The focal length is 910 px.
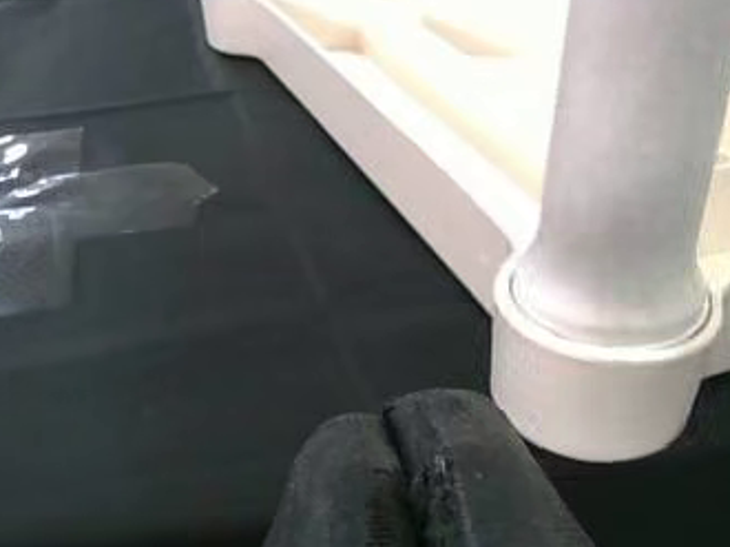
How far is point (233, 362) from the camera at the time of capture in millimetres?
292

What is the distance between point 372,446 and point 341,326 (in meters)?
0.22

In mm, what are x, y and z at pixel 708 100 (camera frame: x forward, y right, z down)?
(198, 73, -37)

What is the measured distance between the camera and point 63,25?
1.842 feet

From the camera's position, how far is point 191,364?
291 mm

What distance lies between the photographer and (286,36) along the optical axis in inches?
17.35

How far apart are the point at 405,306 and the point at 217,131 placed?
0.17 m

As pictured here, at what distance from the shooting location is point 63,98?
472 millimetres

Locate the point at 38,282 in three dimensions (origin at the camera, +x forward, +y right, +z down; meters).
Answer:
(0.332, -0.122, 0.003)

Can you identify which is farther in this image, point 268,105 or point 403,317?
point 268,105

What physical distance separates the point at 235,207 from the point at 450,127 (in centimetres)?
9.3

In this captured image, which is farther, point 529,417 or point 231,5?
point 231,5

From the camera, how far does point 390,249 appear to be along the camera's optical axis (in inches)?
13.53

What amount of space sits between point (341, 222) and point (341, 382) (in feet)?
0.32

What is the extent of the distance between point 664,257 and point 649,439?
4.8cm

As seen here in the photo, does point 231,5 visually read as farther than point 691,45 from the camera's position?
Yes

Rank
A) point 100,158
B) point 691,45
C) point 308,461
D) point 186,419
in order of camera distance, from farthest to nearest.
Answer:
point 100,158
point 186,419
point 691,45
point 308,461

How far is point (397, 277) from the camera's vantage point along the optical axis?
32.8 cm

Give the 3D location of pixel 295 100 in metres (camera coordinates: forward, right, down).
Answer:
(0.462, -0.036, -0.087)

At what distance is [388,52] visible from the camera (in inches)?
16.44

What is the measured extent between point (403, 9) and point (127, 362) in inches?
9.89

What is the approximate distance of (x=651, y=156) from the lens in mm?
201

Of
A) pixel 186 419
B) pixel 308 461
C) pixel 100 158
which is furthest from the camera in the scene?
pixel 100 158
